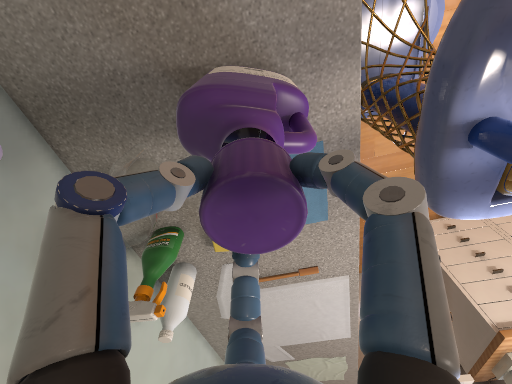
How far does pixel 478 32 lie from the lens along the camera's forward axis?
0.318m

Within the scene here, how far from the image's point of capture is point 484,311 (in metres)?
1.227

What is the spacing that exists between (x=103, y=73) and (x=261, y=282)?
659mm

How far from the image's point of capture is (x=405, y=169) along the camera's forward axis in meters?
1.549

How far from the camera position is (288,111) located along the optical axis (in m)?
0.308

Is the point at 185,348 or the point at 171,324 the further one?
the point at 185,348

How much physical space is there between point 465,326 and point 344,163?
1.934 meters

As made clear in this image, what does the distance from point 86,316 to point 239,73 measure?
12.53 inches

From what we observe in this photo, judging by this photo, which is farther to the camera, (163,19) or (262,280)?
(262,280)

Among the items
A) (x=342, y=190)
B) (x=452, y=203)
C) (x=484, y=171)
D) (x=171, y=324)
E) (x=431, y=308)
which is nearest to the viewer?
(x=431, y=308)

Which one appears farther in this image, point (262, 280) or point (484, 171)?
point (262, 280)

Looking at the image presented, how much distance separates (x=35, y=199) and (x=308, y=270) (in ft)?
2.169

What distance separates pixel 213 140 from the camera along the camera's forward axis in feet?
0.722

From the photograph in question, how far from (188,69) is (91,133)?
0.774 ft

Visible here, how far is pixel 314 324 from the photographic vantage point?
0.883m

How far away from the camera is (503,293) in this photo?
127.3cm

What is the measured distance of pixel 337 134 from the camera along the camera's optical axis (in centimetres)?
45.8

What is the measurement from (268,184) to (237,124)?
113 mm

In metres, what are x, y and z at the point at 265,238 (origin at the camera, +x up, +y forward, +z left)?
(-0.026, 0.127, -0.005)

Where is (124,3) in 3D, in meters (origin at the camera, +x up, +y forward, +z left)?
(0.280, 0.339, 0.195)

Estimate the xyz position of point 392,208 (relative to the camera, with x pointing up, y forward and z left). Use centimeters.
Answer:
(-0.5, 6.9, -4.1)

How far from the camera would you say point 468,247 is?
60.38 inches

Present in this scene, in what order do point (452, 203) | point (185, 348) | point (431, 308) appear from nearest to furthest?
1. point (431, 308)
2. point (452, 203)
3. point (185, 348)
